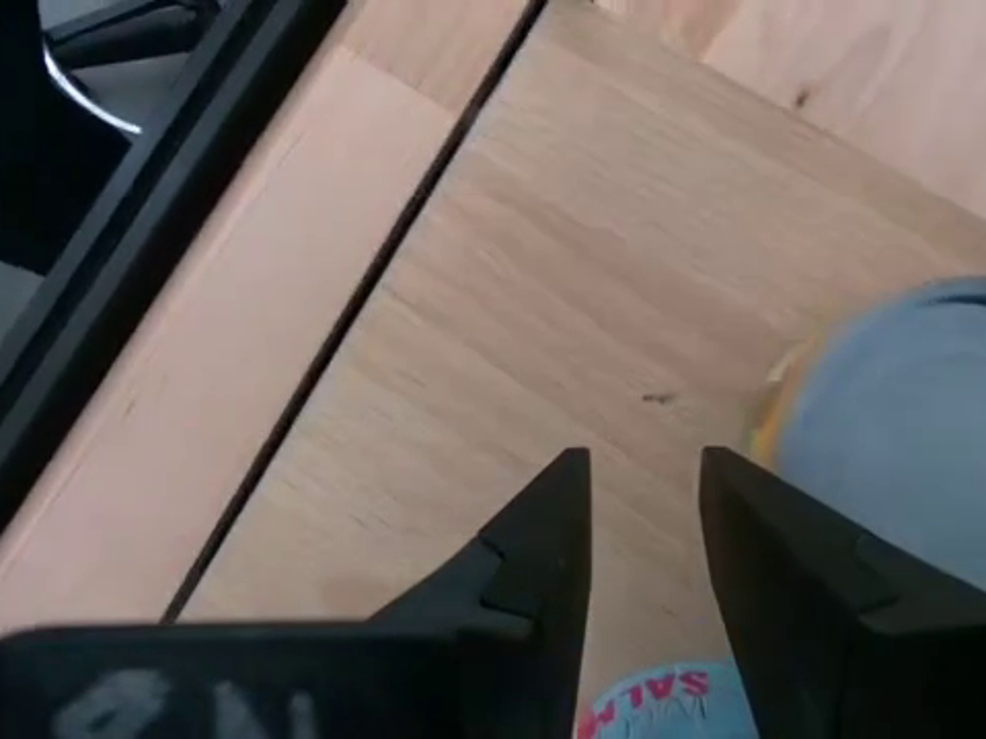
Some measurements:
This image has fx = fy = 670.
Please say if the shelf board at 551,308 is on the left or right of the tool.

Left

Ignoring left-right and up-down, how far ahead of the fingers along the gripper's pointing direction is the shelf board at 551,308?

38 millimetres

